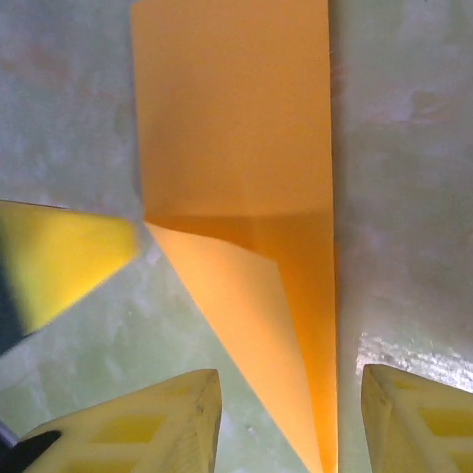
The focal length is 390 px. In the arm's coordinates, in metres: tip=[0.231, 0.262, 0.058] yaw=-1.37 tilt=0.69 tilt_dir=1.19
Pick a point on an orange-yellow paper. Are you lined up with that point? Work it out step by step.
Orange-yellow paper: at (233, 65)
Going straight down, the gripper lands at: (366, 333)
Offset right in the picture ≈ -0.051 m
Offset up in the picture ≈ 0.097 m
Picture right, in the arm's axes = (cos(yaw), sin(yaw)) = (cos(-1.37), sin(-1.37)) = (0.199, -0.980)
Picture up, in the arm's axes = (-sin(yaw), cos(yaw)) = (0.980, 0.199)
Move = offset right × picture right + offset up × picture up = -0.051 × (0.199, -0.980) + 0.097 × (0.980, 0.199) = (0.085, 0.069) m
Goal = tip + move = (0.231, 0.262) + (0.085, 0.069) = (0.316, 0.331) m
Distance to move = √(0.085² + 0.069²) = 0.109 m
Lined up (within 0.02 m)? 0.109 ≥ 0.02, so no
